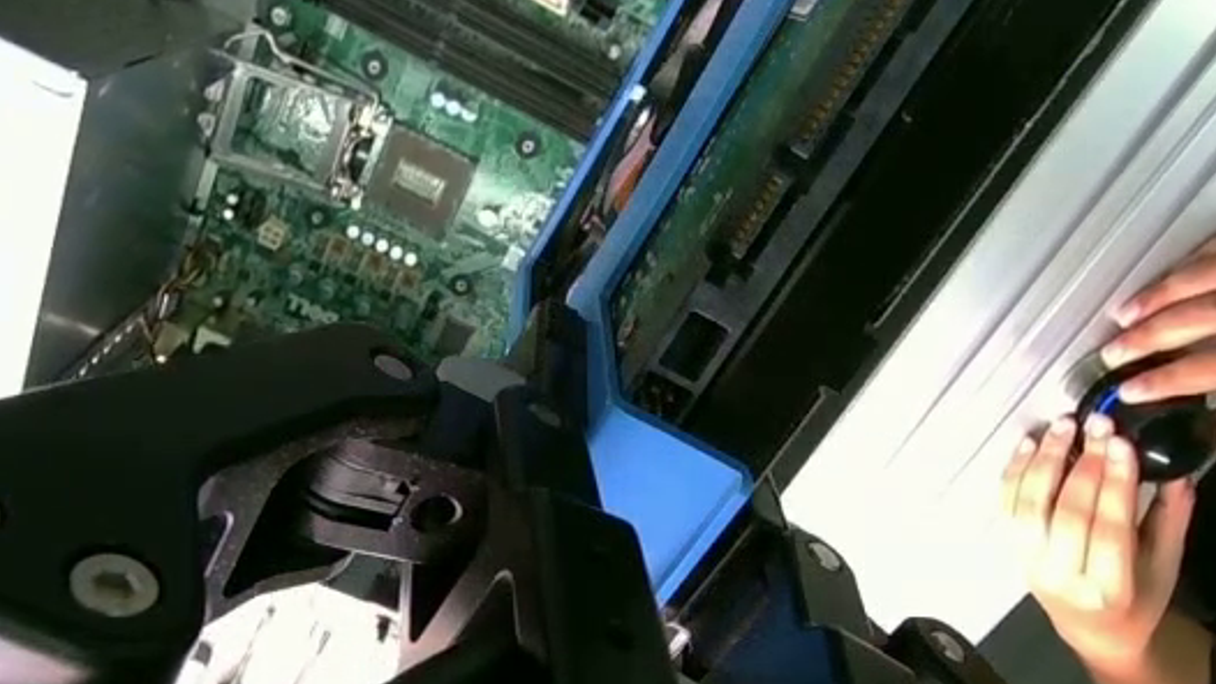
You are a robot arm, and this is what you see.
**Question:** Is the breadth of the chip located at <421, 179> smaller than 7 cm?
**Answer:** yes

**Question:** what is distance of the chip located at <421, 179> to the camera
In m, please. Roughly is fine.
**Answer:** 0.42

